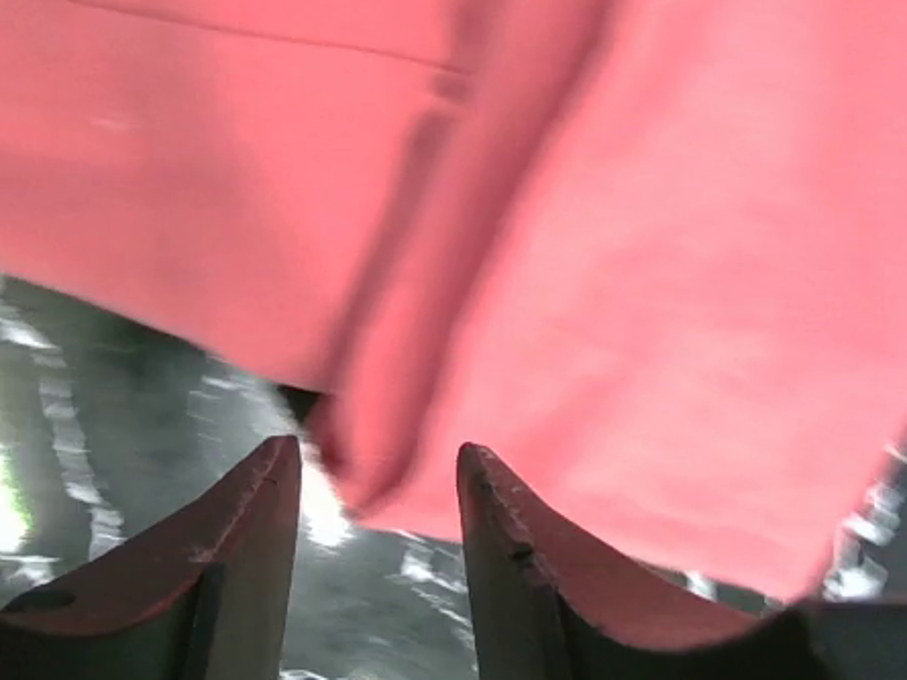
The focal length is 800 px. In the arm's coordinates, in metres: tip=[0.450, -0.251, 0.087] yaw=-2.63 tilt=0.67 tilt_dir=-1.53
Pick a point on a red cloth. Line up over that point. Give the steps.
Red cloth: at (614, 172)
Going straight down, the gripper lands at: (297, 367)
Gap right in the image ≈ 0.090 m
Gap up in the image ≈ 0.050 m
Image right, in the arm's axes = (cos(yaw), sin(yaw)) = (cos(-2.63), sin(-2.63)) = (-0.872, -0.490)
Image up, in the arm's axes = (-sin(yaw), cos(yaw)) = (0.490, -0.872)
Move = gap right × image right + gap up × image up = 0.090 × (-0.872, -0.490) + 0.050 × (0.490, -0.872) = (-0.054, -0.088) m
Target = tip + move = (0.450, -0.251) + (-0.054, -0.088) = (0.396, -0.339) m
Length of the move = √((-0.054)² + (-0.088)²) = 0.103 m
Lined up to begin with (within 0.02 m)? 0.103 ≥ 0.02, so no
